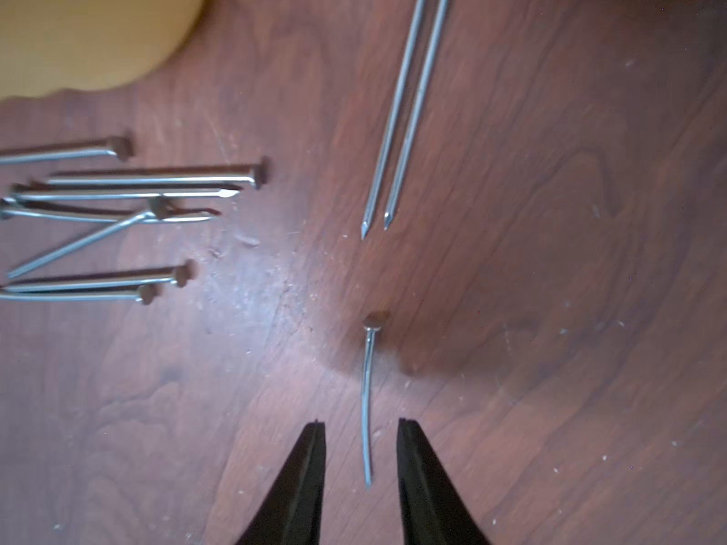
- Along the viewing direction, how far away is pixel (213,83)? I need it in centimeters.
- 9.1 centimeters
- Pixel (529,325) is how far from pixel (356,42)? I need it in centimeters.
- 10.0 centimeters
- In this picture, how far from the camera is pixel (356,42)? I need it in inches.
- 3.3 inches
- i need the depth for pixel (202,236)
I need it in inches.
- 4.2 inches
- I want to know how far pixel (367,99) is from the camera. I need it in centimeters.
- 8.9 centimeters
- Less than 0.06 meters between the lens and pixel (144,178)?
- no
